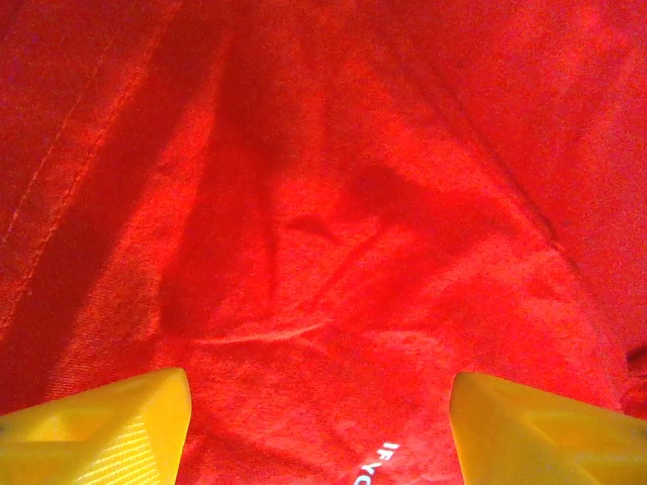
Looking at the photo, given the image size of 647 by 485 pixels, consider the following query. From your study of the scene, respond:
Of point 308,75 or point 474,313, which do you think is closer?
point 308,75

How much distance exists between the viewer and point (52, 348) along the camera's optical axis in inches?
3.82

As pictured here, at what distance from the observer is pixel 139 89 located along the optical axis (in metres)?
0.086

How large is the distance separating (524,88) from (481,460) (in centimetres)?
13.0

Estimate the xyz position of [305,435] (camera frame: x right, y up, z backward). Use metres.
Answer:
(-0.004, -0.069, -0.143)

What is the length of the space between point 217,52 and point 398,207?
75 mm

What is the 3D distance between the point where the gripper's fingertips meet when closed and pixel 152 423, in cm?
3.7

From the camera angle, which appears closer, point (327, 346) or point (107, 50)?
point (107, 50)

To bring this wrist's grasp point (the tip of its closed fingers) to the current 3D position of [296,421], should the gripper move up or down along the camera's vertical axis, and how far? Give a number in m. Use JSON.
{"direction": "down", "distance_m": 0.028}

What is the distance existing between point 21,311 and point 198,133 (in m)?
0.058

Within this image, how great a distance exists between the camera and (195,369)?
0.386ft

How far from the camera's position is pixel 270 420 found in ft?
0.440

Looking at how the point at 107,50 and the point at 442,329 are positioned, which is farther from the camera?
the point at 442,329

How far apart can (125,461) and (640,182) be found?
0.865ft

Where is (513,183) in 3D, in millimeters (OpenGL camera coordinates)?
(79, 25, -160)

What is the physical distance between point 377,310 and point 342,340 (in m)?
0.017

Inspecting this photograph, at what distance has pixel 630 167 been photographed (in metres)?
0.202

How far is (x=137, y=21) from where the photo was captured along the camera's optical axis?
82mm

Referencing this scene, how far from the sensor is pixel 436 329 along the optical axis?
0.533 feet

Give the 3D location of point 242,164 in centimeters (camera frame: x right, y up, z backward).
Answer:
(-2.0, 2.2, -10.6)

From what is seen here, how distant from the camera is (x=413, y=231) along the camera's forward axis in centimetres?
14.3

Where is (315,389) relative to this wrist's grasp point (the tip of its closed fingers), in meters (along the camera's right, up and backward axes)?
(-0.001, -0.017, -0.048)

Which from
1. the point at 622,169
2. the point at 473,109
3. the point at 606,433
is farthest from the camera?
the point at 622,169

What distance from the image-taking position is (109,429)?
6.5 cm

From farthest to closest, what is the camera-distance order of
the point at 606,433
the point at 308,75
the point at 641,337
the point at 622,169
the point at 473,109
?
the point at 641,337 → the point at 622,169 → the point at 473,109 → the point at 308,75 → the point at 606,433

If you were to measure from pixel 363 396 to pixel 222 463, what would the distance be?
5.6cm

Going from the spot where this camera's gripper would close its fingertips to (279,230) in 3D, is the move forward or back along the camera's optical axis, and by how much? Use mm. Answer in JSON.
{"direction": "forward", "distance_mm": 23}
